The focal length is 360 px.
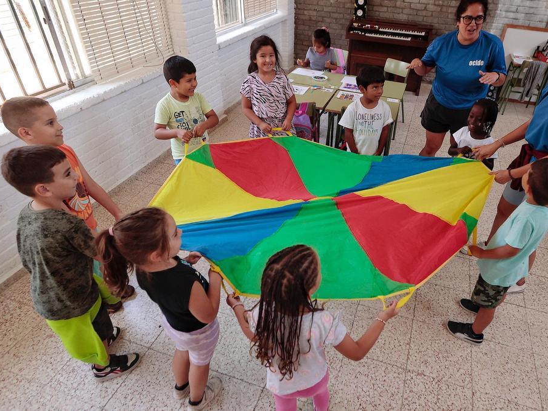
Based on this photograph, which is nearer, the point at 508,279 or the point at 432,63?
the point at 508,279

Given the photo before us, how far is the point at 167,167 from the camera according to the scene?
12.7 ft

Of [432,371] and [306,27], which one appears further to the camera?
[306,27]

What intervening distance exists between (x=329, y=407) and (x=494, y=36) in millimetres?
2750

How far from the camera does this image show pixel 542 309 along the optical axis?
2.27 m

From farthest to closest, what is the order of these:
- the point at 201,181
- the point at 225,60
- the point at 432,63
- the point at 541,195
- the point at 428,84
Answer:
1. the point at 428,84
2. the point at 225,60
3. the point at 432,63
4. the point at 201,181
5. the point at 541,195

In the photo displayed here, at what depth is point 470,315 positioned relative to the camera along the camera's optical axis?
88.7 inches

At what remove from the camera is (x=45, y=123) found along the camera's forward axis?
1.89 meters

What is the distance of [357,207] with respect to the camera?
2117 mm

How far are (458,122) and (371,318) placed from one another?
1685 millimetres

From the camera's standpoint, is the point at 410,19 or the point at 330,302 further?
the point at 410,19

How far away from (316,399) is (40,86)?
302 centimetres

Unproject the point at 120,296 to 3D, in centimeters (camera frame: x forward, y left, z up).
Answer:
(145, 60, -36)

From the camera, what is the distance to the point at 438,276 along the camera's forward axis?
8.28 feet

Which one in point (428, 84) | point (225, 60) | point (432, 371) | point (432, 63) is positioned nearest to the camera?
point (432, 371)

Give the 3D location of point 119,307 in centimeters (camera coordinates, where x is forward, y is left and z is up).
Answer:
(236, 98, -65)

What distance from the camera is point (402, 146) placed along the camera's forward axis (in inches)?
163

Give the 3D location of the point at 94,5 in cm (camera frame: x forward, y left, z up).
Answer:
(309, 149, 166)

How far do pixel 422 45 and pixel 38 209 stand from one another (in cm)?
554

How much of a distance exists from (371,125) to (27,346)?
8.61 feet

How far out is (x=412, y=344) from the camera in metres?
2.10

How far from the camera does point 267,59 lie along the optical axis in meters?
2.54

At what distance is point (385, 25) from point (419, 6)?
65cm
